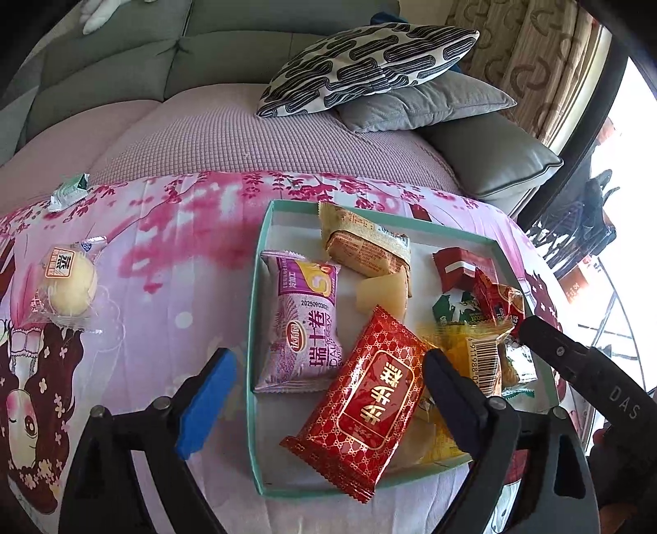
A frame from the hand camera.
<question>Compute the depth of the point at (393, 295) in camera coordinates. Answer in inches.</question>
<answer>about 7 inches</answer>
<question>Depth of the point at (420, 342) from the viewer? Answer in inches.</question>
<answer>about 7 inches</answer>
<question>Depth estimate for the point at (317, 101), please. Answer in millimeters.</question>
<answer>about 363 millimeters</answer>
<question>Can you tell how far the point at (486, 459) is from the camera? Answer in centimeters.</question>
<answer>about 4 centimeters</answer>
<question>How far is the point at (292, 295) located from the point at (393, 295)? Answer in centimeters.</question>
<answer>about 7 centimeters</answer>
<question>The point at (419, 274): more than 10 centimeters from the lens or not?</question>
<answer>yes</answer>
